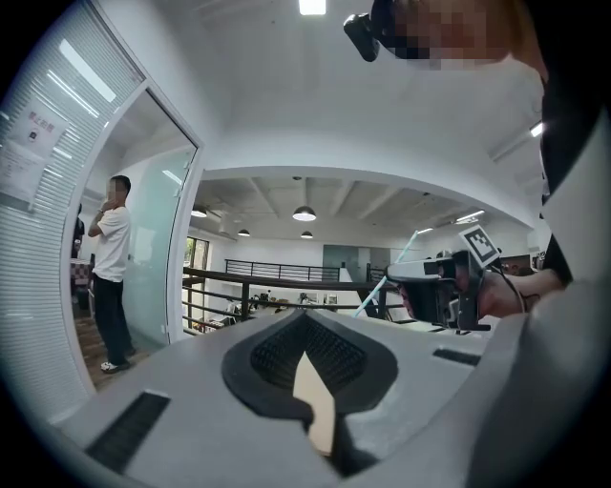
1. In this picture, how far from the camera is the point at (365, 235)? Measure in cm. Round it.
about 683 centimetres
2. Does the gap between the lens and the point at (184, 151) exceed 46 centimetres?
yep
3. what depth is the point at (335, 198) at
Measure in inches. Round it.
about 210 inches
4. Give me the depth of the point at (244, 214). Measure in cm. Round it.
about 628 centimetres
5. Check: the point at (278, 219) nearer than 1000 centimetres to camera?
yep
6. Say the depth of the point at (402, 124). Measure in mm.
about 1462 millimetres
